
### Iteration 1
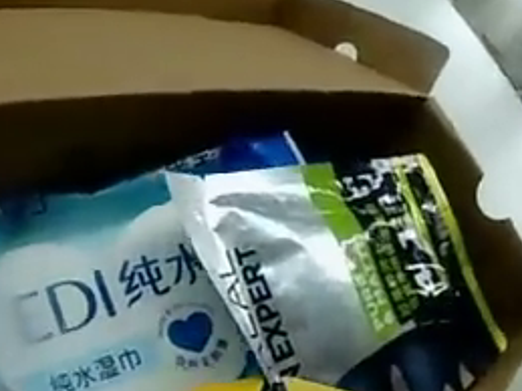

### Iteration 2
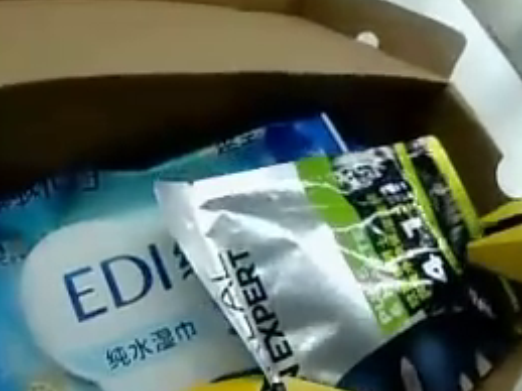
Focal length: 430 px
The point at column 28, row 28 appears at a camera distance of 5.7 in.
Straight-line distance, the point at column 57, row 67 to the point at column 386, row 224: 5.3 in.
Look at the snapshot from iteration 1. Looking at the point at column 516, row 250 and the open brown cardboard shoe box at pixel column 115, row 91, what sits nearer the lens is the open brown cardboard shoe box at pixel column 115, row 91.
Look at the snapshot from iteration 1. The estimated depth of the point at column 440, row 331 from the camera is 5.9 in.
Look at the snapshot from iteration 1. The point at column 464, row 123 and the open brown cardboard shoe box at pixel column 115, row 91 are 19.4 in apart.
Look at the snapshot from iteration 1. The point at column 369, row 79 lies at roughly 9.1 in from the camera.
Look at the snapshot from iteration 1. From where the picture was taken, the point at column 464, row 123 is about 19.7 in away.
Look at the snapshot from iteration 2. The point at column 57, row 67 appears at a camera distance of 4.4 in.
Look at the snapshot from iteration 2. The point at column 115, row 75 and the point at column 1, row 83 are 1.4 in apart.
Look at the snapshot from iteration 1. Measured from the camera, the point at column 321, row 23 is 12.0 in away.
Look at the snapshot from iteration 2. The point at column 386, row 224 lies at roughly 6.7 in from the camera.
